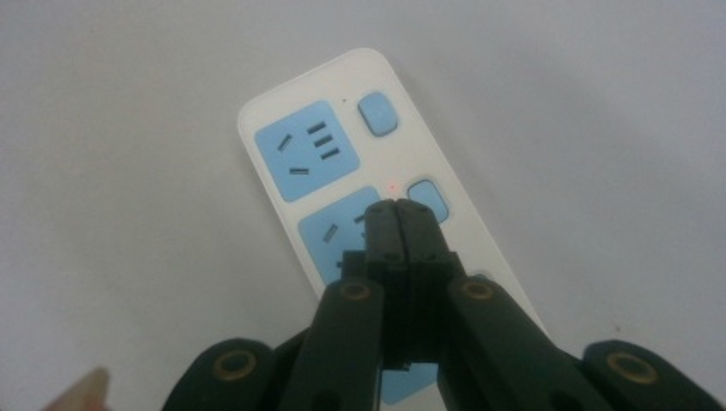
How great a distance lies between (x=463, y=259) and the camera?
0.143m

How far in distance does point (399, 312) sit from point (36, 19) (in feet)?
0.828

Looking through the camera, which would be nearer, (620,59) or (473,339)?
(473,339)

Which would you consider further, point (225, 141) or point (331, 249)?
point (225, 141)

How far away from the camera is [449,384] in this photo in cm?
7.2

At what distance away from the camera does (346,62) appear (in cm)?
16.1

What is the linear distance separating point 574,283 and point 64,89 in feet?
0.891

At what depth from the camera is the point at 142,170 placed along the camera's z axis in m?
0.185

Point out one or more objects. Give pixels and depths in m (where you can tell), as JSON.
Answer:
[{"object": "small blue switch", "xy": [430, 199]}, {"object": "end socket", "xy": [307, 149], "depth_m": 0.153}, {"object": "tiny red light", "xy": [392, 185], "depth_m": 0.149}]

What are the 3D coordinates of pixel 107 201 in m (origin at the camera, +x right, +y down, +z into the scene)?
(-0.126, -0.002, 0.182)

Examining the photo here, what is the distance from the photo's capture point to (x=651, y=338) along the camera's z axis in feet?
0.535

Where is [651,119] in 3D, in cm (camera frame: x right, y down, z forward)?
(14.2, -4.2, 18.1)

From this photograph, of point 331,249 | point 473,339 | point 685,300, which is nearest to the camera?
point 473,339

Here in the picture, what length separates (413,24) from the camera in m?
0.194

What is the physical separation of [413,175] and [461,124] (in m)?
0.052

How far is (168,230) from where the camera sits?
7.03 inches

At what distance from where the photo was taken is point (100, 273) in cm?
17.6

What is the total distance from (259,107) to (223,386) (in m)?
0.128
